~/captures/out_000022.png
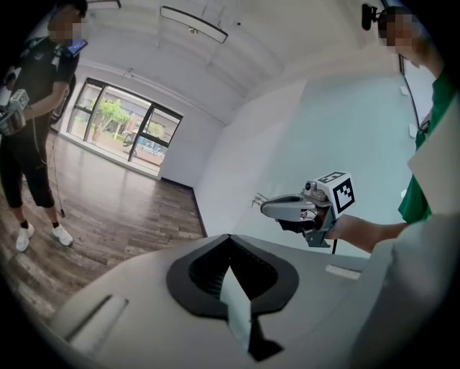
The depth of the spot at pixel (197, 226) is 173cm.
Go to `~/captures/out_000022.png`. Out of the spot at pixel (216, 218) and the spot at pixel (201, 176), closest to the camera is the spot at pixel (216, 218).
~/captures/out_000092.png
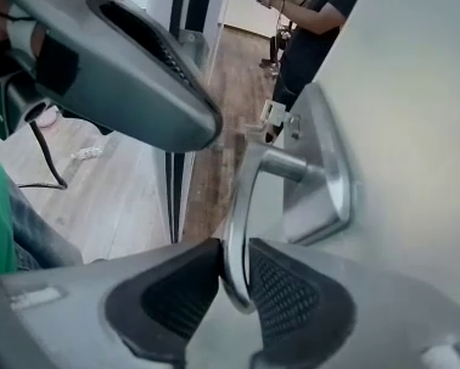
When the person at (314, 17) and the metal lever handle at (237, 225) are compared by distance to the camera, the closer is the metal lever handle.
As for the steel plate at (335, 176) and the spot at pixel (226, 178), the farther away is the spot at pixel (226, 178).
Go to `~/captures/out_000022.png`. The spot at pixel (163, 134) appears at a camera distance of 247cm.
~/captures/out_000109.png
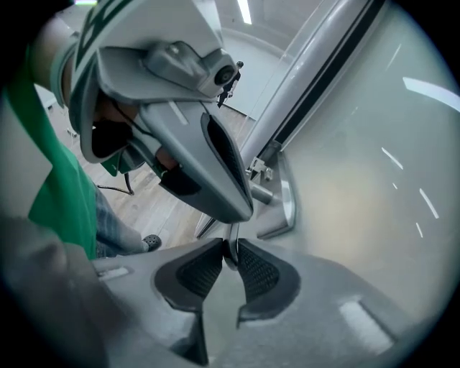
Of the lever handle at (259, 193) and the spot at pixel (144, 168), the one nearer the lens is the lever handle at (259, 193).
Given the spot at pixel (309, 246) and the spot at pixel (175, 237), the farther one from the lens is the spot at pixel (175, 237).
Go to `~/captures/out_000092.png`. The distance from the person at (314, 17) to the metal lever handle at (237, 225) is 99cm.
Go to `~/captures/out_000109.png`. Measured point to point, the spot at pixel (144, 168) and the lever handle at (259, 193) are 145cm apart.
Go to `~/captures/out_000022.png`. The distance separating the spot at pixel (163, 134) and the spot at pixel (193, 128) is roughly 85cm.
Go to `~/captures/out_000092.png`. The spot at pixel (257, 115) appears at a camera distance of 184cm.
